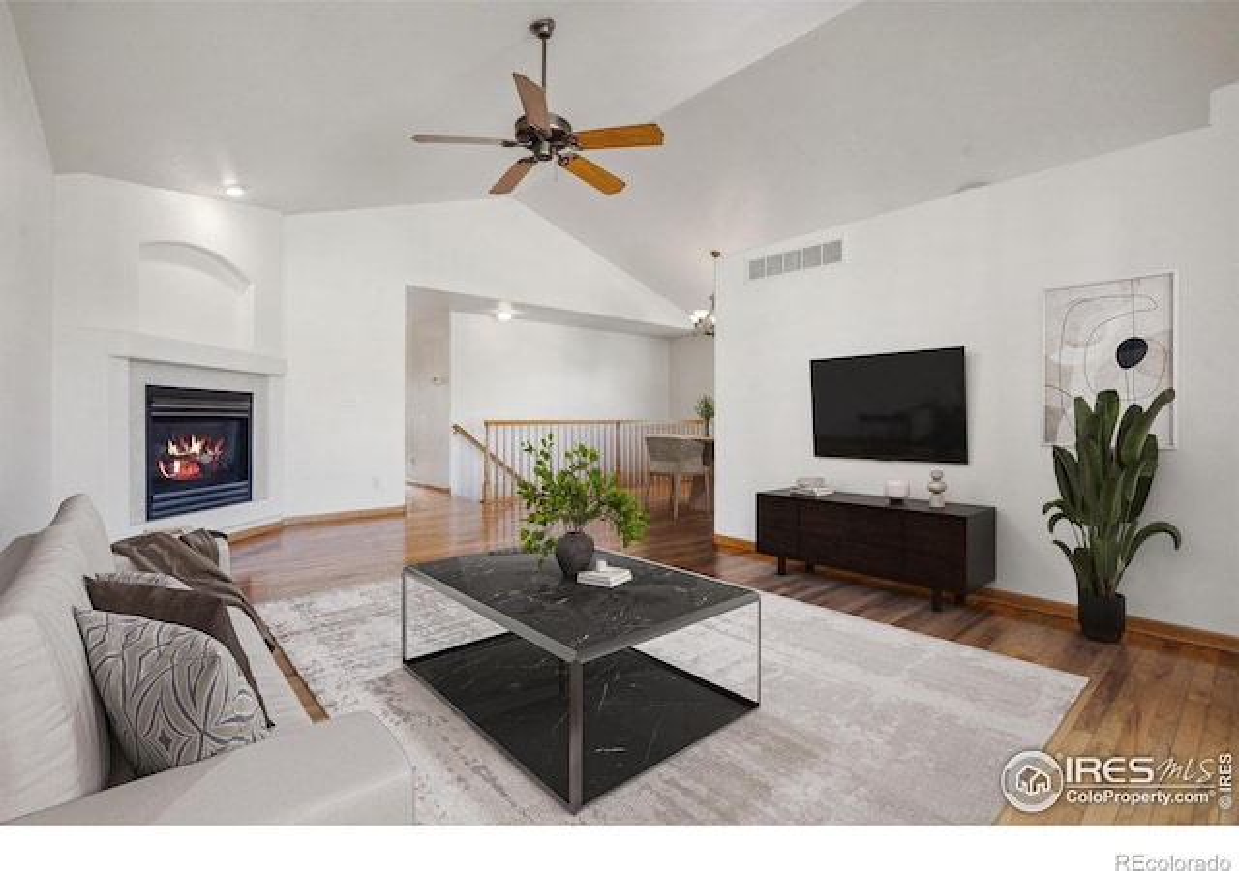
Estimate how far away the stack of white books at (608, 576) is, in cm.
229.3
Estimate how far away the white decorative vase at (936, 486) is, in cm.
358.2
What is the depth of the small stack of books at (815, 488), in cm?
420.3
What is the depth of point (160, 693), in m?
1.06
